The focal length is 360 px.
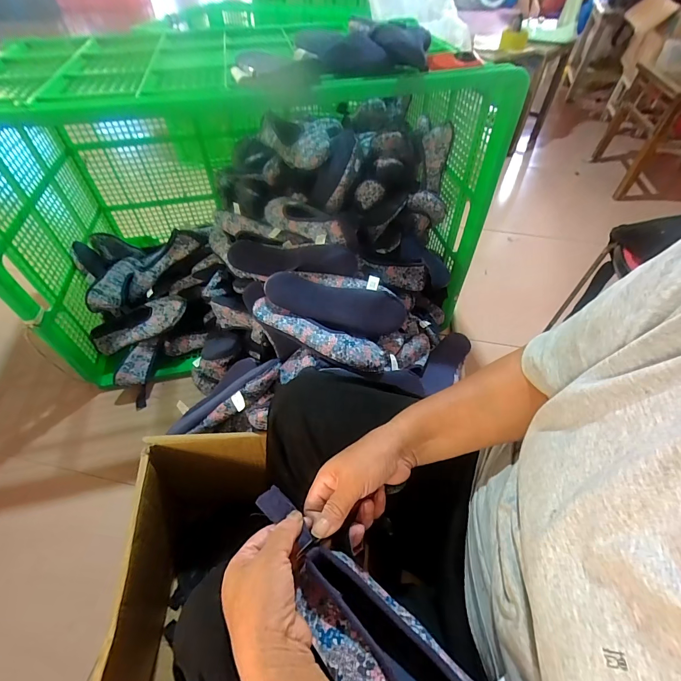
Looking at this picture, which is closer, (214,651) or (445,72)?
(214,651)

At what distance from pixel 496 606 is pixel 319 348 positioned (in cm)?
44.2

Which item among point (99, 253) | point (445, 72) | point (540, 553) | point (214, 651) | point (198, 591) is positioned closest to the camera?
point (540, 553)

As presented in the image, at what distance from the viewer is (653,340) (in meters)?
0.237

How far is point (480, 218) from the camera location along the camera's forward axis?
0.839 meters

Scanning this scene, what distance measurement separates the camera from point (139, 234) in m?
1.244

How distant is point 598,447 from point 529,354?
148mm

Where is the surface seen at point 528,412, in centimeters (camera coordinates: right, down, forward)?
(20.1, 7.7, 38.6)

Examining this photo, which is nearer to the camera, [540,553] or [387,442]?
[540,553]

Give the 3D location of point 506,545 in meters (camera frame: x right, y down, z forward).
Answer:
(0.151, 0.186, 0.327)

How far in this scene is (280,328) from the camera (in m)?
0.672

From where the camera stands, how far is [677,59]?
1.547 metres

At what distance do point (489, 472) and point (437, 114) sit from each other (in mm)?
874

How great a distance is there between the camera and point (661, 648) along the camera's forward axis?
18.9 cm

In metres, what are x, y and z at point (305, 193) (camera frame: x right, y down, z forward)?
(-0.096, -0.410, 1.005)

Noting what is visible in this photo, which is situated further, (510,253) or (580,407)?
(510,253)

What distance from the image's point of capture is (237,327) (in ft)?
2.819

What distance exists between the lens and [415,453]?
0.375m

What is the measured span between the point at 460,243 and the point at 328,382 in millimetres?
596

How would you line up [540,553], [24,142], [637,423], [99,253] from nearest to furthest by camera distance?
1. [637,423]
2. [540,553]
3. [24,142]
4. [99,253]

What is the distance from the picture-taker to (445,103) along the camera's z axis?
87.1 cm

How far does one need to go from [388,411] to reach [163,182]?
1.106 meters

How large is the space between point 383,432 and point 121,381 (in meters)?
0.823
